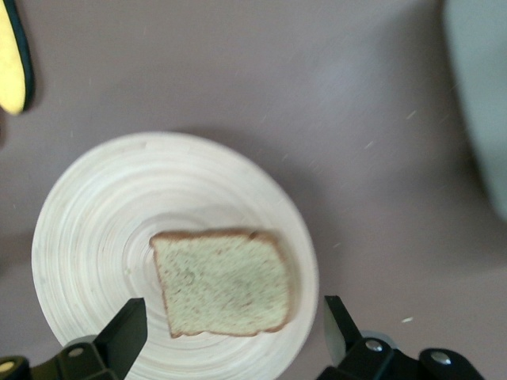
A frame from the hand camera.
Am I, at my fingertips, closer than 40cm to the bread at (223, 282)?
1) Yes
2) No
1)
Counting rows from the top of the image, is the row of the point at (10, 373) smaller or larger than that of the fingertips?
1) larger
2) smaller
1)
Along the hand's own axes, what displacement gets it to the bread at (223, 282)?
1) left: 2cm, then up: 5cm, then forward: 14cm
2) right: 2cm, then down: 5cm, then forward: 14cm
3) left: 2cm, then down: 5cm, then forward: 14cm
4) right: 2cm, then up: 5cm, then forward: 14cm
3)
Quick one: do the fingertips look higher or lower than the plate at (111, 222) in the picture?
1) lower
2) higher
1)
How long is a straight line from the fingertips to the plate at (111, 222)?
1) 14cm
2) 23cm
2)
